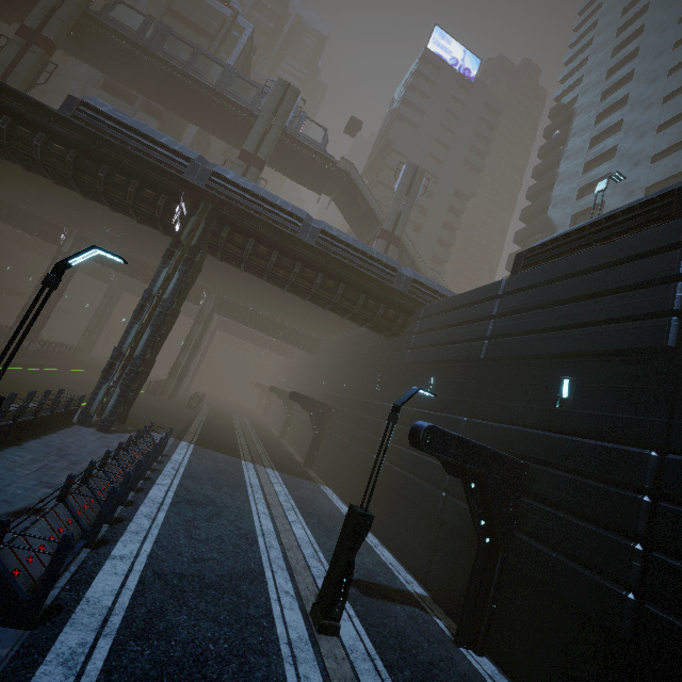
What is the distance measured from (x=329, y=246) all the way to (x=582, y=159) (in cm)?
3146

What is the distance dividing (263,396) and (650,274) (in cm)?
6254

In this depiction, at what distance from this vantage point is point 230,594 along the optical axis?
24.0 feet

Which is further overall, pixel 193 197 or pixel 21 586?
pixel 193 197

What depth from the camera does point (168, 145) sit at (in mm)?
16422

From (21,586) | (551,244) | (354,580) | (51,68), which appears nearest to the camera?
(21,586)

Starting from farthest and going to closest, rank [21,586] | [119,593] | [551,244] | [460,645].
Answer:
[551,244]
[460,645]
[119,593]
[21,586]

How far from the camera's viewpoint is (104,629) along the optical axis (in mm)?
5293

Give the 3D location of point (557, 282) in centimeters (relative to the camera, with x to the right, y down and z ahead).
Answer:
(724, -194, 1138)

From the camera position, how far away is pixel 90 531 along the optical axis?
7.00 m

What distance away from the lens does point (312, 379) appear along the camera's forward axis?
37344 mm

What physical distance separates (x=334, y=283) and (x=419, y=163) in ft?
141

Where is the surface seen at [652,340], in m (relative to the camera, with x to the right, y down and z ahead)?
(7.37, -0.01, 8.06)

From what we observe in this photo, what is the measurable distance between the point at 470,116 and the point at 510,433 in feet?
208

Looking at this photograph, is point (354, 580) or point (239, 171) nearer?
point (354, 580)

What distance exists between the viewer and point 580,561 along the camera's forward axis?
7.65m

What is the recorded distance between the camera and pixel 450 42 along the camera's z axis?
186 feet

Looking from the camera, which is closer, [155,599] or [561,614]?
[155,599]

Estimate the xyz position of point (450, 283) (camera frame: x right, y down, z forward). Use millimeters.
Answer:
(24724, -12905, 77188)

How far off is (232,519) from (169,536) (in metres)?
2.78

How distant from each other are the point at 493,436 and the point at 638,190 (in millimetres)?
28050

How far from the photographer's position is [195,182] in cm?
1616

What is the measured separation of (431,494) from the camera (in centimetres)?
1277
